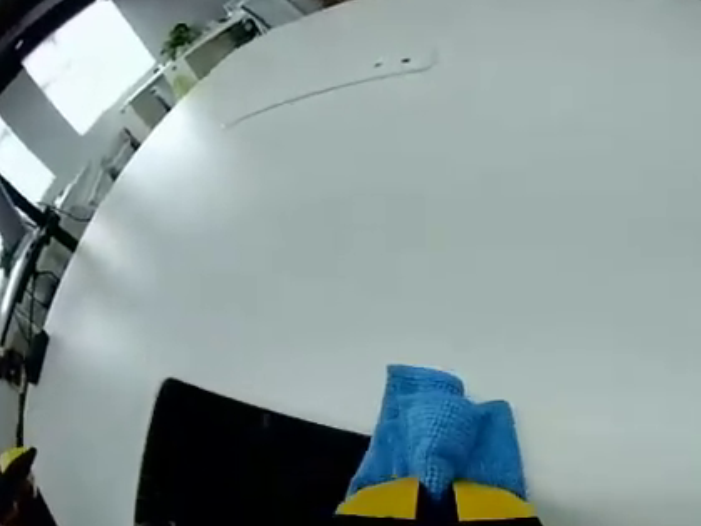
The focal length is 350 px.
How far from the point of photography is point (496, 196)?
0.187m

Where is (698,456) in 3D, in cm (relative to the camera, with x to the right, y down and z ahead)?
(14.1, 7.4, 7.3)

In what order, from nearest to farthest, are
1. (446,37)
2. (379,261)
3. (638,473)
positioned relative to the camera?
(638,473), (379,261), (446,37)

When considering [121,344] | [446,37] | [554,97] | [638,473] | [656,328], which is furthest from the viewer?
[446,37]

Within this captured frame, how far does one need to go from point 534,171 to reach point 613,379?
131 mm

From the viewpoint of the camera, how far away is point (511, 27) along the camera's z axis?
1.055ft

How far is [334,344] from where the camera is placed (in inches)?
6.92

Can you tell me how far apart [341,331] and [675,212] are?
20.2 cm

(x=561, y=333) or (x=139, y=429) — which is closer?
(x=561, y=333)

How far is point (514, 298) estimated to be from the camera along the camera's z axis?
0.150 meters

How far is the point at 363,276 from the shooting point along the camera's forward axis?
192 mm

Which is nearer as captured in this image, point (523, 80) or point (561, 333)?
point (561, 333)

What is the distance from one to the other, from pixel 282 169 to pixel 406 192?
0.125 m

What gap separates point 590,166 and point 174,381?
0.302 m

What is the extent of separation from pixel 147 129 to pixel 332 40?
4442 millimetres

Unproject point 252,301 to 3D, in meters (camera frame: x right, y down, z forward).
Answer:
(-0.063, 0.023, 0.219)

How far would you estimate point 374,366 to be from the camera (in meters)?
0.160

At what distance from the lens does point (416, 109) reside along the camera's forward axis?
269 millimetres

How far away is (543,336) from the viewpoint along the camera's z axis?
0.134m

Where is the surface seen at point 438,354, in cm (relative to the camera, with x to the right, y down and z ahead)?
(3.9, 4.1, 15.0)

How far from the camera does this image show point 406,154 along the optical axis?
9.36 inches

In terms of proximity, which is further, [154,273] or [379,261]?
[154,273]

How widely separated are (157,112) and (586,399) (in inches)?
194.06
